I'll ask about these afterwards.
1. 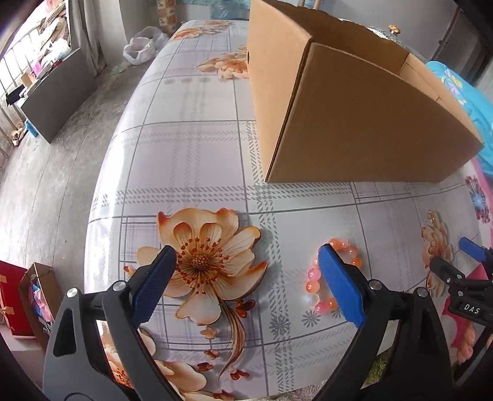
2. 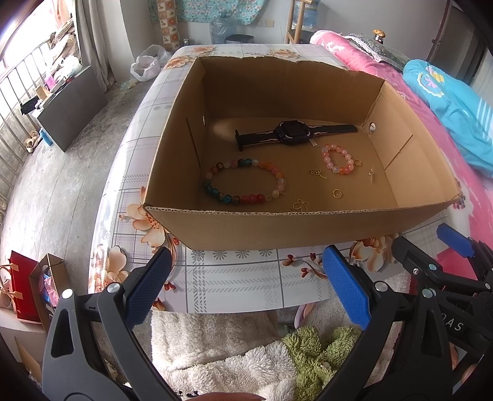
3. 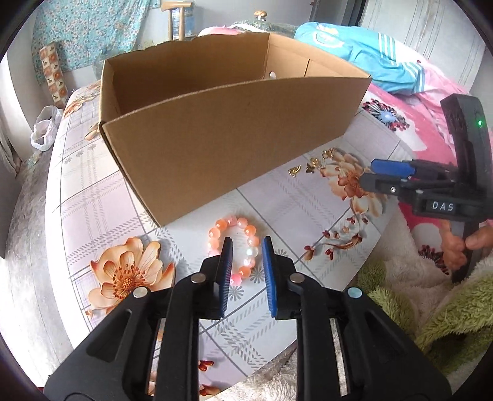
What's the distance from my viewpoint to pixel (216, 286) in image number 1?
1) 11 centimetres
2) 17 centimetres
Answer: 1
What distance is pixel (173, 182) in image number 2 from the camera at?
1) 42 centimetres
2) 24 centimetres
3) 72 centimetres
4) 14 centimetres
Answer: 4
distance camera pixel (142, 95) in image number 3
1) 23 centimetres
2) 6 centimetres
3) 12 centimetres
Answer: 1
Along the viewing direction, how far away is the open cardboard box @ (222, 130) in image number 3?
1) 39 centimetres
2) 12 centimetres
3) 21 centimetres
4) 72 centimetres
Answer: 2
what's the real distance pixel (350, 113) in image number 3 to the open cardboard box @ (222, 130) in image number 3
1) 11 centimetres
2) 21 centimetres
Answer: 2
